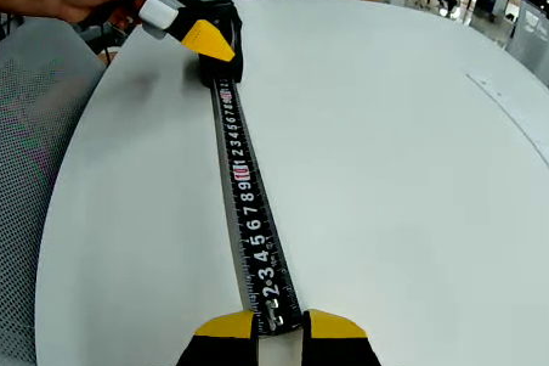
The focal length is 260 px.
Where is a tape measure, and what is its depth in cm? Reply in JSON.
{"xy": [255, 240], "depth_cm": 13.9}
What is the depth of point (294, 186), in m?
0.177
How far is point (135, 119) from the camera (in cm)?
22.0
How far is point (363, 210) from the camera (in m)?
0.167
